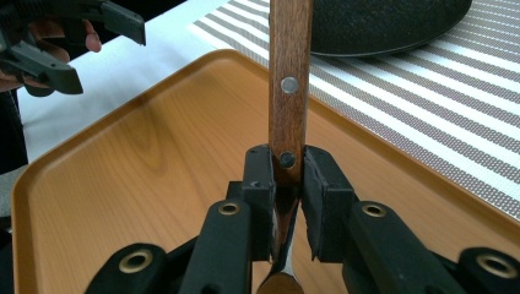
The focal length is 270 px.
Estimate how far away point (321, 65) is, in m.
0.28
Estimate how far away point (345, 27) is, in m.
0.30
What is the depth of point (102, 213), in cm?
22.8
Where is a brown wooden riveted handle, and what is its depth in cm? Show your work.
Position in the image: (291, 41)
Endpoints: (269, 92), (307, 93)
Size in the image = √((307 − 269)² + (93 − 92)²) = 38 px
Actual size ≈ 1.2 cm
Distance from the camera = focal length × actual size ÷ size in the image = 270 × 1.2 ÷ 38 = 8.5 cm
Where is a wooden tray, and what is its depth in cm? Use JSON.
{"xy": [123, 188], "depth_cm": 24.0}
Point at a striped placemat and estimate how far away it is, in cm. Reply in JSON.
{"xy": [432, 94], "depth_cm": 22.4}
